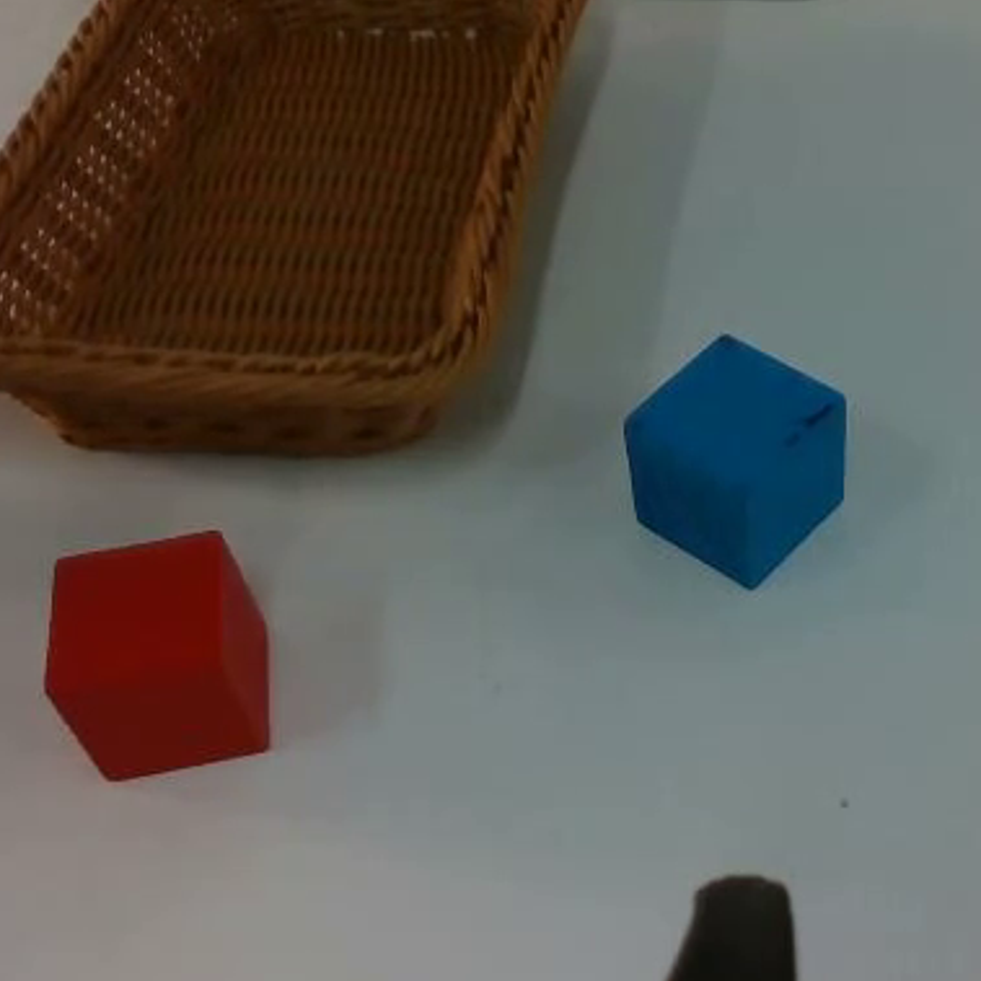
Looking at this photo, what's the depth of the basket at (257, 156)? I need it in cm. Tell me briefly.
Estimated at 64.2 cm.
Looking at this photo, what's the depth of the red cube at (159, 653)? I need it in cm. Tell me briefly.
Estimated at 43.0 cm.
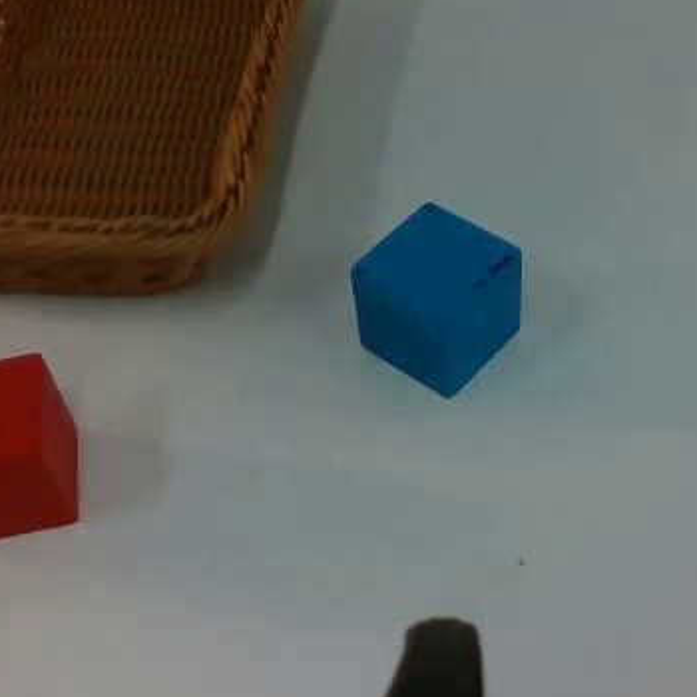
Looking at this photo, what's the depth of the blue cube at (439, 297)? I need it in cm. Tell me briefly.
Estimated at 46.7 cm.
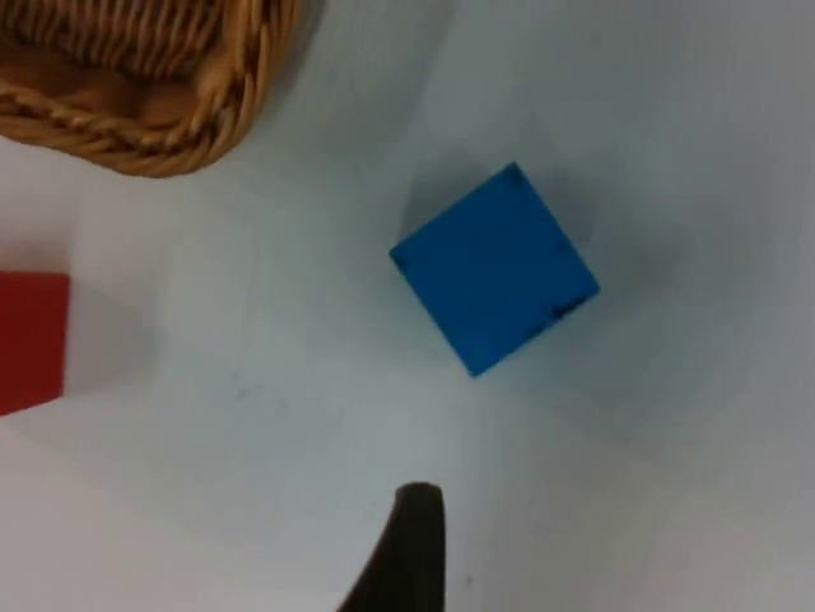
Looking at this photo, what's the depth of the blue cube at (496, 268)? I need it in cm. Tell me briefly.
Estimated at 25.3 cm.
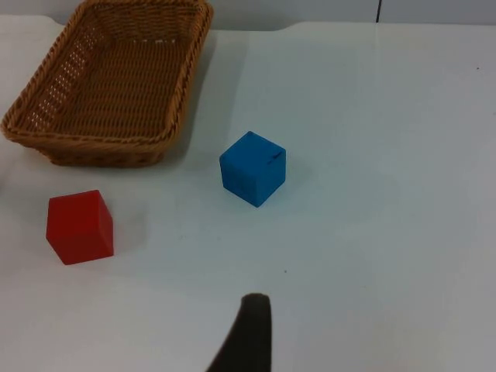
Looking at this photo, what's the depth of the blue cube at (253, 167)? I need it in cm. Tell me briefly.
Estimated at 46.8 cm.
